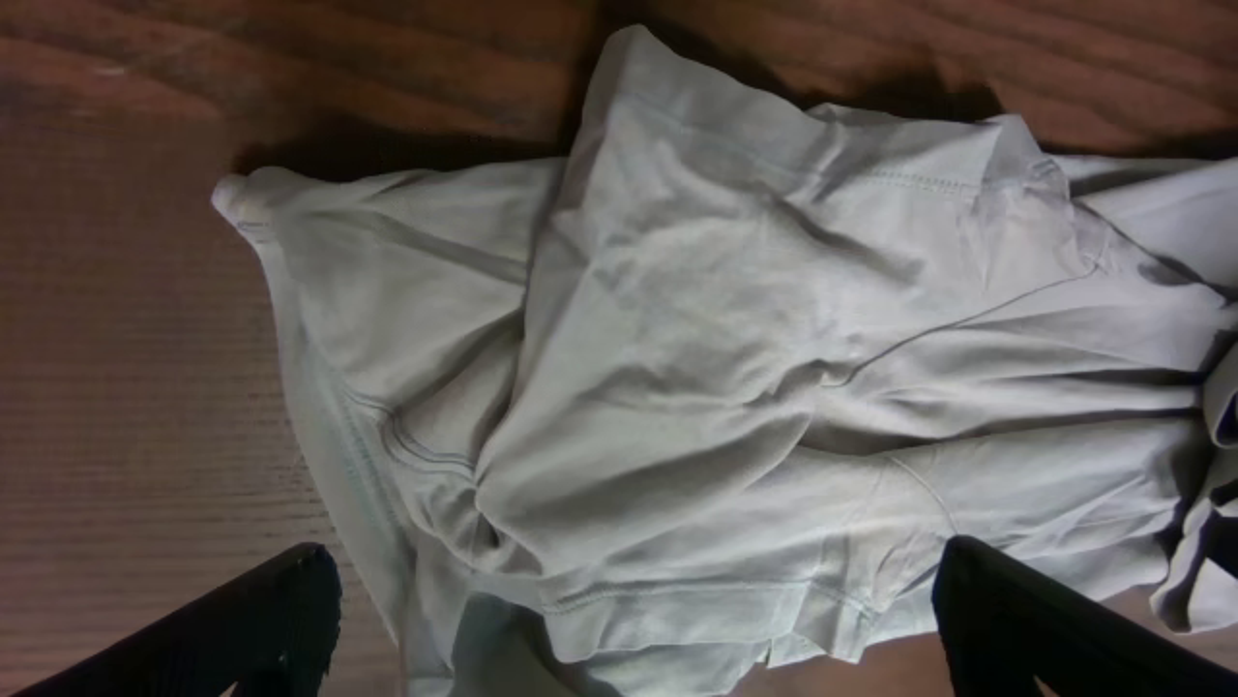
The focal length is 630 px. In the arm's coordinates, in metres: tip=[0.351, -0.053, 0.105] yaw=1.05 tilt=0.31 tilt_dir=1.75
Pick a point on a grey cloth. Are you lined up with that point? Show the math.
Grey cloth: pixel (774, 349)
Where the gripper would land: (547, 386)
Gap right in the picture ≈ 0.071 m
Gap up in the picture ≈ 0.007 m
Picture right, in the arm's axes = (cos(yaw), sin(yaw)) = (cos(1.05), sin(1.05)) = (0.498, 0.867)
Picture up, in the arm's axes = (-sin(yaw), cos(yaw)) = (-0.867, 0.498)
Move = gap right * picture right + gap up * picture up = 0.071 * (0.498, 0.867) + 0.007 * (-0.867, 0.498) = (0.029, 0.065) m
Goal = tip + move = (0.351, -0.053) + (0.029, 0.065) = (0.380, 0.012) m
Distance to move = sqrt(0.029^2 + 0.065^2) = 0.071 m
Lined up (within 0.02 m)? 0.071 >= 0.02, so no
